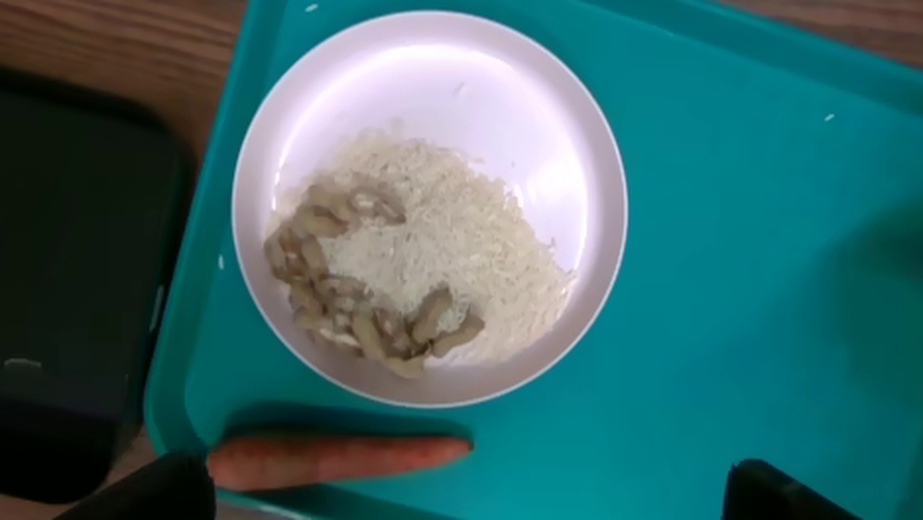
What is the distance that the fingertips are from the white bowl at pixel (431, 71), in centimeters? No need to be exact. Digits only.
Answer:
25
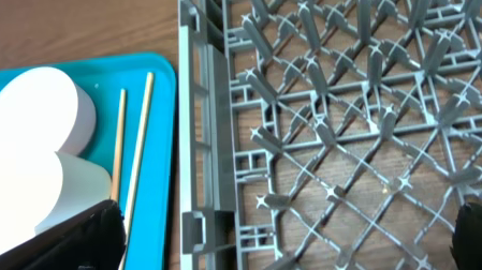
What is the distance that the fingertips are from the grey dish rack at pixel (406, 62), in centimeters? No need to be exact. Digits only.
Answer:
29
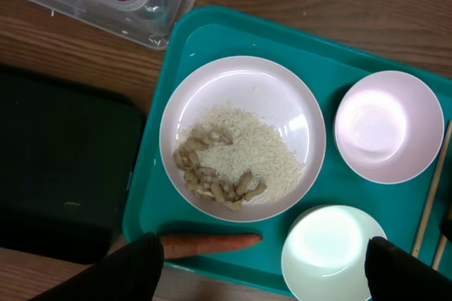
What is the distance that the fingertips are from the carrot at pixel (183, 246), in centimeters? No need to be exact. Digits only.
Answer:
24
